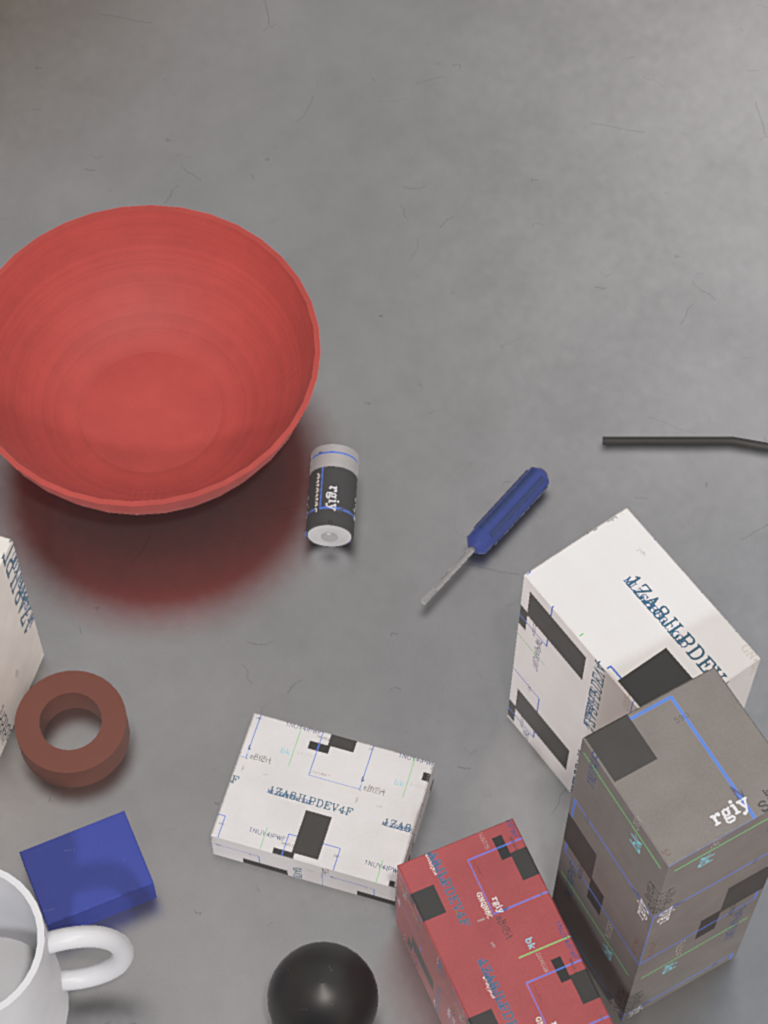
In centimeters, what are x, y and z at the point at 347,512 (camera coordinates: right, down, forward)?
(-2.0, 0.0, 127.9)

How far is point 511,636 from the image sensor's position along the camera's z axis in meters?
1.27

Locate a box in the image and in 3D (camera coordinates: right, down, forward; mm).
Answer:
[322,808], at (-31, 148, 1191)

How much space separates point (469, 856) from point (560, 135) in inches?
19.64

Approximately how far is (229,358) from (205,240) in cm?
6.7

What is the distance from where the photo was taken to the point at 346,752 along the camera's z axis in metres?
1.21

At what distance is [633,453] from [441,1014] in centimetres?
34.1

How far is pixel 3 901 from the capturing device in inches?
44.55

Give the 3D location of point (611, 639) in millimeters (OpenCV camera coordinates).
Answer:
(104, 58, 1089)

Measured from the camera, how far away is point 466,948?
1.10 meters

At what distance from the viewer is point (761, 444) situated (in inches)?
51.98

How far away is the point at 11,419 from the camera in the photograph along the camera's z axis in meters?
1.30

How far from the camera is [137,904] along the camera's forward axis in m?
1.19

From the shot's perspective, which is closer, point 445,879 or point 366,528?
point 445,879

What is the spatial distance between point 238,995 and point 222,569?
236 mm

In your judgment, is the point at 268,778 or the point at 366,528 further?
the point at 366,528

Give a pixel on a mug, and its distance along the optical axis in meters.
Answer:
[46,970], 1.095 meters

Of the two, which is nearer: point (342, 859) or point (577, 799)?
point (577, 799)

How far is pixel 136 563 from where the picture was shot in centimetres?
128.8
